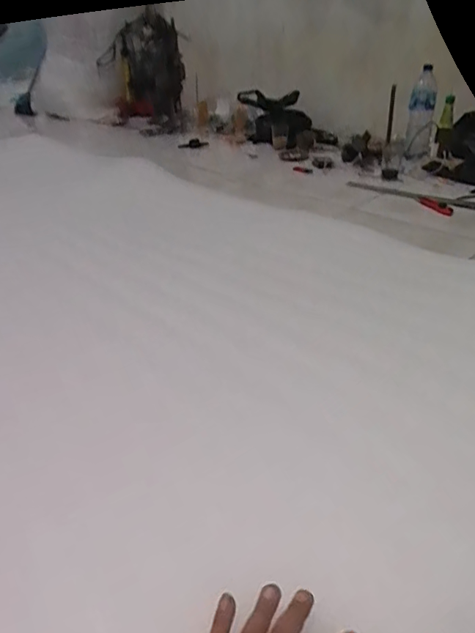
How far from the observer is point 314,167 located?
1731 mm

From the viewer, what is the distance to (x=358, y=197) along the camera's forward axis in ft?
4.98

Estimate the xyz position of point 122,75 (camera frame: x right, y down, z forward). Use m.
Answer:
(-0.580, -1.216, 2.440)

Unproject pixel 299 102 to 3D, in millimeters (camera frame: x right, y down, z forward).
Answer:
(267, -923, 2085)

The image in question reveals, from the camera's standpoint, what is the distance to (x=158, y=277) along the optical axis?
1.09m

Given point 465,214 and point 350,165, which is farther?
point 350,165

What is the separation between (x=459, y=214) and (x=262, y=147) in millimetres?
973

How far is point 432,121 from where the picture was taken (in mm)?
1621

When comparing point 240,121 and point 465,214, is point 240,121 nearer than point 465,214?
No

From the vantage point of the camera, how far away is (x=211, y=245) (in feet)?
4.21

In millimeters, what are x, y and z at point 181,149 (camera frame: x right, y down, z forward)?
(-249, -742, 2148)

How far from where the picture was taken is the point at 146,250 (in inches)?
49.20

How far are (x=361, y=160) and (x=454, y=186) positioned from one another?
1.037ft

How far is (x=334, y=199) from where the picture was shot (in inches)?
66.19

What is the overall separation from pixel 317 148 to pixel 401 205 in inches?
23.54

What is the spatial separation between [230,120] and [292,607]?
2.25m

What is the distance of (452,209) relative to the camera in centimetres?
128.5

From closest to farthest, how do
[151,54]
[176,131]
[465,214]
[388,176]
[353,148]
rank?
[465,214]
[388,176]
[353,148]
[151,54]
[176,131]

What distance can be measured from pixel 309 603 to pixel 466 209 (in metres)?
1.17

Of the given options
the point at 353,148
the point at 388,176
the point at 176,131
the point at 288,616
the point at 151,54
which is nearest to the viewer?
the point at 288,616

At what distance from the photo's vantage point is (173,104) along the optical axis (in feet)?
7.89

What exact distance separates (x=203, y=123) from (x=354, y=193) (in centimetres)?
132.6
